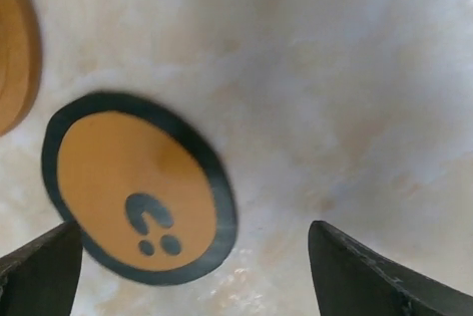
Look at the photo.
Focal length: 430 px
Robot self-check: advance 10 mm in gripper direction; still short of the wooden coaster located at (136, 183)? Return a boolean.
Answer: true
Am I to the right of the wooden coaster located at (136, 183), meaning I should slide left? Return a boolean.
Answer: true
